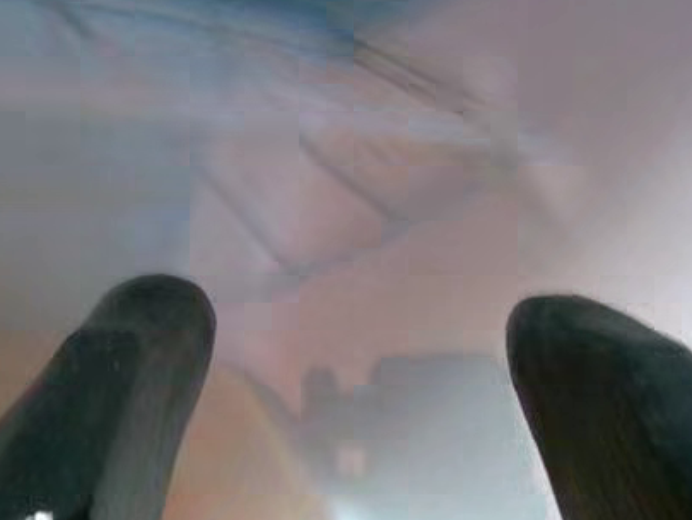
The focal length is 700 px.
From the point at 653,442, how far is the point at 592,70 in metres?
0.162

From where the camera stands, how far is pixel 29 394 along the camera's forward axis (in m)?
0.065

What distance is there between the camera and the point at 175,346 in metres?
0.081

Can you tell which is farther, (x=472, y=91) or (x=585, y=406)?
(x=472, y=91)

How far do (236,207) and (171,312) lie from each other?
8.60 inches

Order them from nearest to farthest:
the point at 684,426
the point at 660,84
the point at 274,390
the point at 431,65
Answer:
the point at 684,426
the point at 660,84
the point at 431,65
the point at 274,390

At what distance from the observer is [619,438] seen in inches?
2.80

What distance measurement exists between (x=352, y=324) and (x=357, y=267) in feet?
0.080

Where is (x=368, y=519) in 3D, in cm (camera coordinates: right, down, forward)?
(0.9, 10.7, 29.1)

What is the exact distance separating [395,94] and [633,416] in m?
0.202

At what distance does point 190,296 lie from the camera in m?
0.095

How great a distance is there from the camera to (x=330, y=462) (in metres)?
0.307

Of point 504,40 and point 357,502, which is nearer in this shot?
point 504,40

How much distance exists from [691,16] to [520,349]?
0.129 meters

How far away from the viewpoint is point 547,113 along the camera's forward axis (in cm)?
21.6

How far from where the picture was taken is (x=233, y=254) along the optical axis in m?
0.311

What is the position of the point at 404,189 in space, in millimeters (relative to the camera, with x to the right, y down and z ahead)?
(21, -26, 260)

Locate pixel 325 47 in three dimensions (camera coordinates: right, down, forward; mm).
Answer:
(-9, -86, 282)

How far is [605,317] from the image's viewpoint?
0.088 metres

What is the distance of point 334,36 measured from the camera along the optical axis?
0.283m

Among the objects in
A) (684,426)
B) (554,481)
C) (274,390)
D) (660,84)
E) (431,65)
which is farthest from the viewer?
(274,390)

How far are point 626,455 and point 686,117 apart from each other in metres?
0.145

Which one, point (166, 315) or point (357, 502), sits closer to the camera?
point (166, 315)
